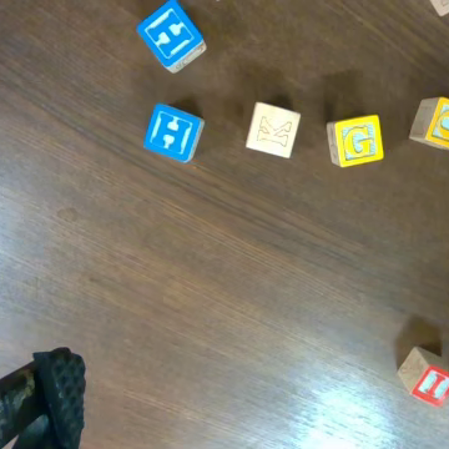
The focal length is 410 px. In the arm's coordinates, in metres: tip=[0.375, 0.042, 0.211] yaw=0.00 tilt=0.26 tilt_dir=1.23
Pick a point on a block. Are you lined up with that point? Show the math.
Block: pixel (171, 35)
Going straight down, the gripper lands at: (257, 208)
Gap right in the image: about -0.054 m
Gap up in the image: about 0.115 m
Image right, in the arm's axes = (cos(yaw), sin(yaw)) = (cos(0.00), sin(0.00)) = (1.000, 0.000)
Image up, in the arm's axes = (-sin(yaw), cos(yaw)) = (0.000, 1.000)
Move = gap right * image right + gap up * image up = -0.054 * (1.000, 0.000) + 0.115 * (0.000, 1.000) = (-0.054, 0.115) m
Target = tip + move = (0.375, 0.042) + (-0.054, 0.115) = (0.321, 0.157) m
Length of the move = sqrt((-0.054)^2 + 0.115^2) = 0.127 m
Lined up (within 0.02 m)? 0.127 >= 0.02, so no
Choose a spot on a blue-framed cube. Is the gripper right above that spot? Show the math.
Blue-framed cube: pixel (176, 126)
Going straight down, the gripper lands at: (257, 208)
Gap right in the image: about -0.053 m
Gap up in the image: about 0.060 m
Image right, in the arm's axes = (cos(yaw), sin(yaw)) = (cos(0.00), sin(0.00)) = (1.000, 0.000)
Image up, in the arm's axes = (-sin(yaw), cos(yaw)) = (0.000, 1.000)
Move = gap right * image right + gap up * image up = -0.053 * (1.000, 0.000) + 0.060 * (0.000, 1.000) = (-0.053, 0.060) m
Target = tip + move = (0.375, 0.042) + (-0.053, 0.060) = (0.322, 0.102) m
Length of the move = sqrt((-0.053)^2 + 0.060^2) = 0.080 m
Lined up (within 0.02 m)? 0.080 >= 0.02, so no
